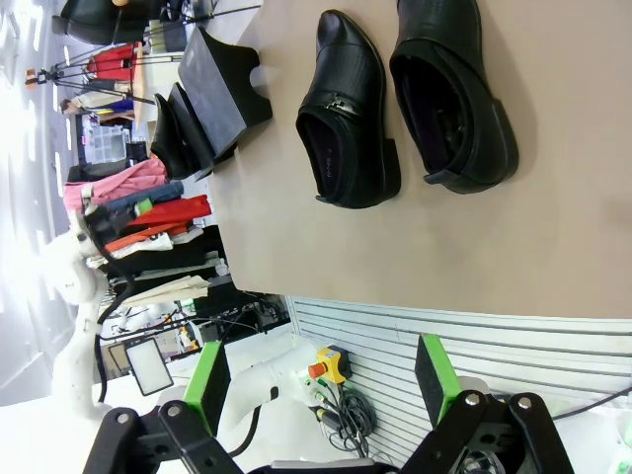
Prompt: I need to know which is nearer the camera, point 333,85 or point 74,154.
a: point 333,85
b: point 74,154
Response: a

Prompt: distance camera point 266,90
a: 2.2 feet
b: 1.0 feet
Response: a

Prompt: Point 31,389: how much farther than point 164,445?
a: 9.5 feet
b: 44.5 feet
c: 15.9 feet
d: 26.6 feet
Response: a

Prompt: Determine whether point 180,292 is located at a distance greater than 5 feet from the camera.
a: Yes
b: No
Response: a

